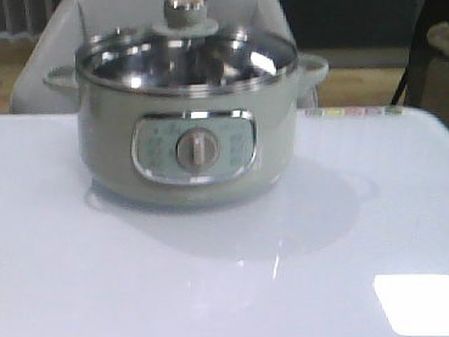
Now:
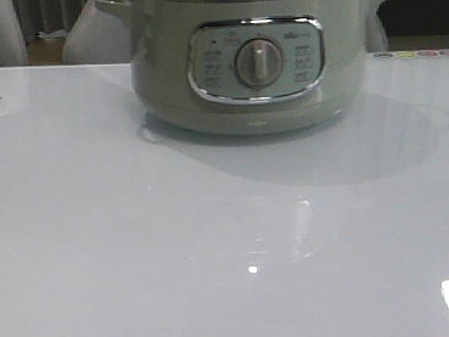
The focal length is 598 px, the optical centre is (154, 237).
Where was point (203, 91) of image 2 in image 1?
[147, 172]
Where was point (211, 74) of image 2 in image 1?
[153, 158]
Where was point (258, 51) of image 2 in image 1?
[196, 141]
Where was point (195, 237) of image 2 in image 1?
[139, 324]
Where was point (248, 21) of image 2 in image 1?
[188, 115]
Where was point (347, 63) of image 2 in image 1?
[277, 147]
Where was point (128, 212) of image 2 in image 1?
[76, 293]
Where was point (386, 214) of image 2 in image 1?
[309, 298]
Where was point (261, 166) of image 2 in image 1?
[200, 240]
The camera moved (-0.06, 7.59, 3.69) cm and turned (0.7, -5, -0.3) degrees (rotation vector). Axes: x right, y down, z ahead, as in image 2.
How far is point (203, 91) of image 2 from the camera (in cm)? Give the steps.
Same point in image 1: (147, 172)
Lens distortion: small
With the camera's turn undone = (147, 172) rotated by (-0.7, 5, 0.3) degrees = (200, 179)
Parallax in y = 179 - 91 = 88 px
Pixels from centre = 179 - 237 = -58 px
Depth = (focal length × move down - pixels from centre × move ahead) / parallax = (598 × 7.59 - (-58) × 3.69) / 88 = (4538.82 - (-214.02)) / 88 = 4752.84 / 88 = 54.0 cm
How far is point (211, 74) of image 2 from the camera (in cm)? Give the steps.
Same point in image 1: (153, 158)
Lens distortion: small
With the camera's turn undone = (153, 158) rotated by (-0.7, 5, 0.3) degrees = (206, 165)
Parallax in y = 165 - 74 = 91 px
Pixels from centre = 165 - 237 = -72 px
Depth = (focal length × move down - pixels from centre × move ahead) / parallax = (598 × 7.59 - (-72) × 3.69) / 91 = (4538.82 - (-265.68)) / 91 = 4804.5 / 91 = 52.8 cm
